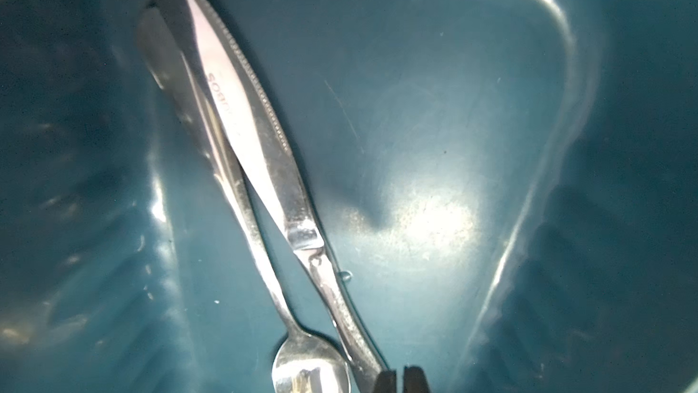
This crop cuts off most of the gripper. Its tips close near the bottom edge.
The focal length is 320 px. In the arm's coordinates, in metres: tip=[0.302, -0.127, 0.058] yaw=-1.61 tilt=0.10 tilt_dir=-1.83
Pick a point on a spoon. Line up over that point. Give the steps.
Spoon: pixel (310, 385)
Going straight down, the gripper lands at: (379, 280)
Gap right in the picture ≈ -0.034 m
Gap up in the picture ≈ -0.053 m
Picture right, in the arm's axes = (cos(yaw), sin(yaw)) = (cos(-1.61), sin(-1.61)) = (-0.039, -0.999)
Picture up, in the arm's axes = (-sin(yaw), cos(yaw)) = (0.999, -0.039)
Move = gap right × picture right + gap up × picture up = -0.034 × (-0.039, -0.999) + (-0.053) × (0.999, -0.039) = (-0.052, 0.036) m
Goal = tip + move = (0.302, -0.127) + (-0.052, 0.036) = (0.250, -0.091) m
Distance to move = √((-0.052)² + 0.036²) = 0.063 m
Lined up before moving (within 0.02 m)? 0.063 ≥ 0.02, so no
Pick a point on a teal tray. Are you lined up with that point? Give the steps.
Teal tray: pixel (475, 123)
Going straight down, the gripper lands at: (379, 280)
Gap right in the picture ≈ 0.034 m
Gap up in the picture ≈ 0.062 m
Picture right, in the arm's axes = (cos(yaw), sin(yaw)) = (cos(-1.61), sin(-1.61)) = (-0.039, -0.999)
Picture up, in the arm's axes = (-sin(yaw), cos(yaw)) = (0.999, -0.039)
Move = gap right × picture right + gap up × picture up = 0.034 × (-0.039, -0.999) + 0.062 × (0.999, -0.039) = (0.061, -0.036) m
Goal = tip + move = (0.302, -0.127) + (0.061, -0.036) = (0.363, -0.163) m
Distance to move = √(0.061² + (-0.036)²) = 0.071 m
Lined up (within 0.02 m)? 0.071 ≥ 0.02, so no
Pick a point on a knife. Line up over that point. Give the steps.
Knife: pixel (248, 123)
Going straight down, the gripper lands at: (379, 280)
Gap right in the picture ≈ -0.040 m
Gap up in the picture ≈ 0.063 m
Picture right, in the arm's axes = (cos(yaw), sin(yaw)) = (cos(-1.61), sin(-1.61)) = (-0.039, -0.999)
Picture up, in the arm's axes = (-sin(yaw), cos(yaw)) = (0.999, -0.039)
Move = gap right × picture right + gap up × picture up = -0.040 × (-0.039, -0.999) + 0.063 × (0.999, -0.039) = (0.064, 0.038) m
Goal = tip + move = (0.302, -0.127) + (0.064, 0.038) = (0.366, -0.089) m
Distance to move = √(0.064² + 0.038²) = 0.074 m
Lined up before moving (within 0.02 m)? 0.074 ≥ 0.02, so no
